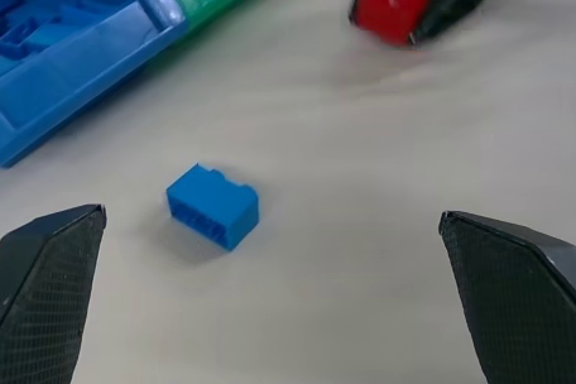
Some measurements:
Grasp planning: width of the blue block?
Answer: 2.4 cm
